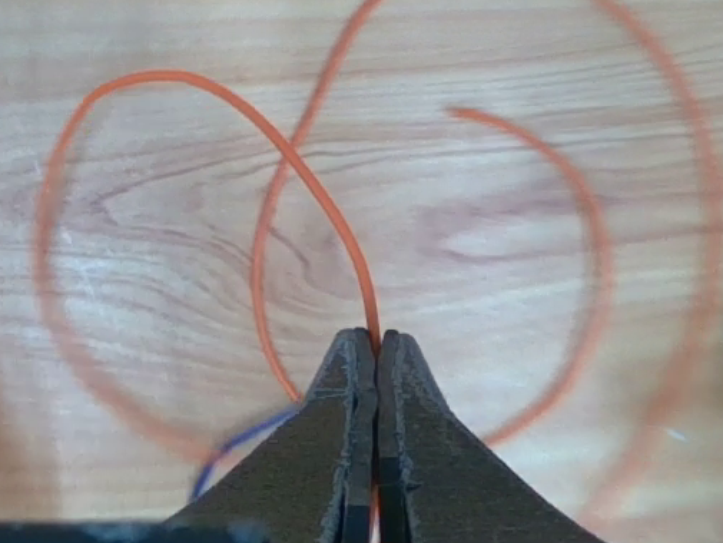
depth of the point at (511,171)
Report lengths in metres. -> 0.236 metres
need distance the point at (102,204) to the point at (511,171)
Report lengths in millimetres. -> 102 millimetres
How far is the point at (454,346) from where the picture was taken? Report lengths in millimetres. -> 246 millimetres
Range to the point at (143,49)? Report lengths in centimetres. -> 21.8 centimetres
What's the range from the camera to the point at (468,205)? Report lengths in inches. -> 9.3 inches
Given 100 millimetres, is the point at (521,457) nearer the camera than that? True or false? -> false
